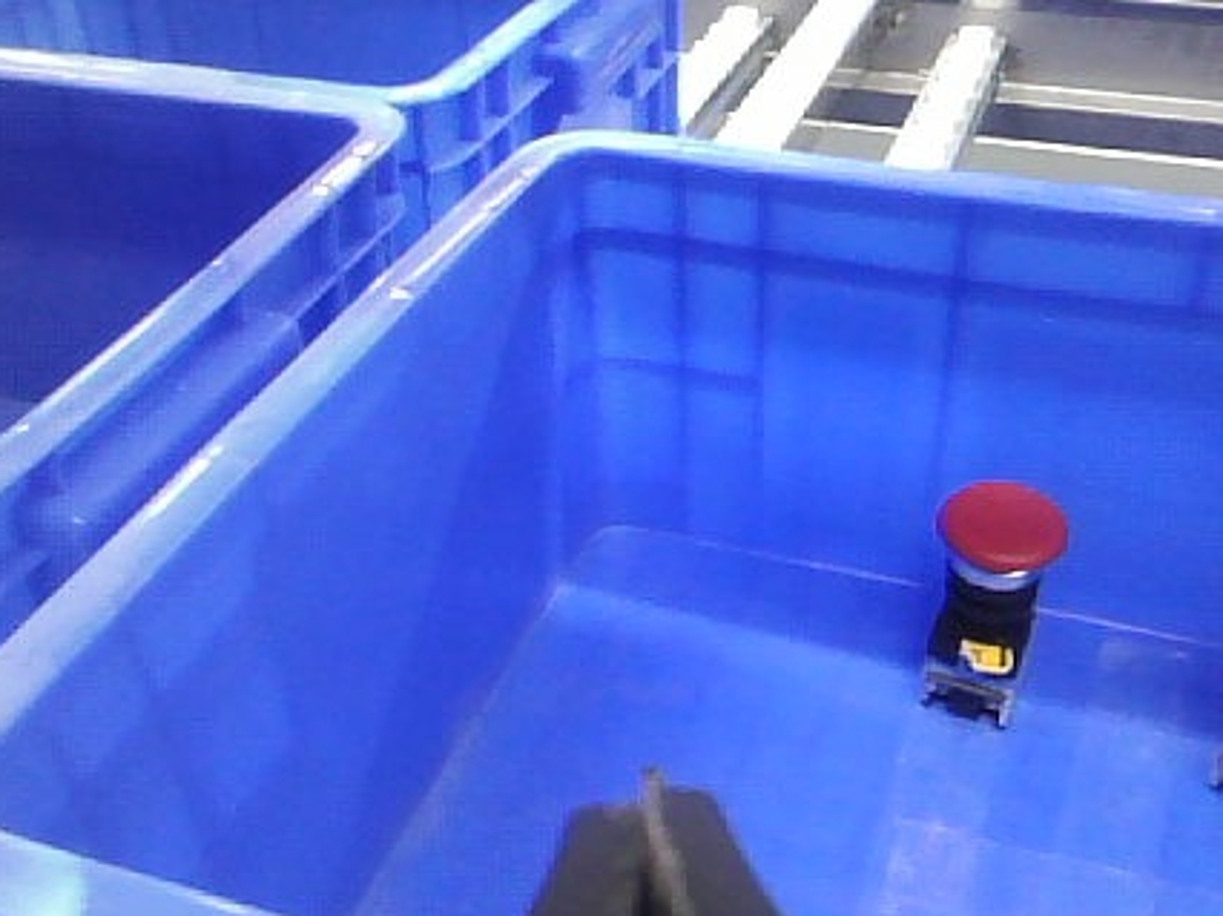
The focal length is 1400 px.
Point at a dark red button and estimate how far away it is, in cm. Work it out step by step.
Location: (1000, 524)
Endpoints: (940, 526), (1066, 526)
Size in pixels = 1066 - 940 = 126 px
True size ≈ 3.6 cm
Depth = focal length * true size / size in pixels = 1400 * 3.6 / 126 = 40.0 cm
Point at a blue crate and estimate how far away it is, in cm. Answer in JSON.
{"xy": [578, 521], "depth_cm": 51.6}
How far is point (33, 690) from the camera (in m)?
0.260
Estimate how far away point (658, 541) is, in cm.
52.6
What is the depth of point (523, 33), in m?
0.526
